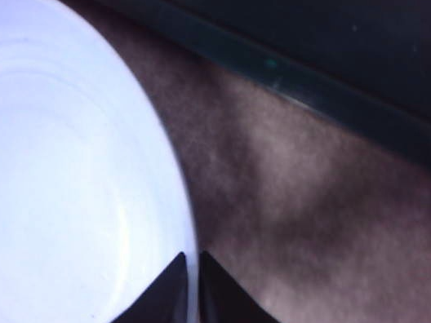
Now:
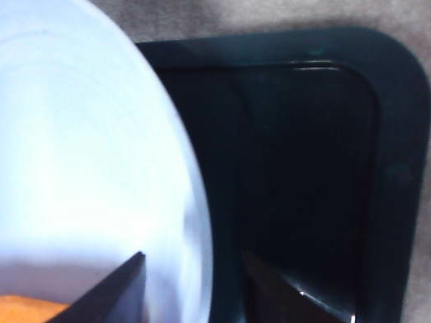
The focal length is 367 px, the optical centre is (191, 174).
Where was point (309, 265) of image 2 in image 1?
out of view
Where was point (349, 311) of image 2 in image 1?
out of view
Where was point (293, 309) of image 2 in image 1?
on the gripper
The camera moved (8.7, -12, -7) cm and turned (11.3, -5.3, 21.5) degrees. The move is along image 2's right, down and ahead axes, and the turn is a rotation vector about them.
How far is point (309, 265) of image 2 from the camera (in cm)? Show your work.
Same point in image 1: out of view, so can't triangulate
Depth ≈ 12.2 cm
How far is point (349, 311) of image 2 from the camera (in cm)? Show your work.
Same point in image 1: out of view, so can't triangulate
Depth ≈ 11.7 cm
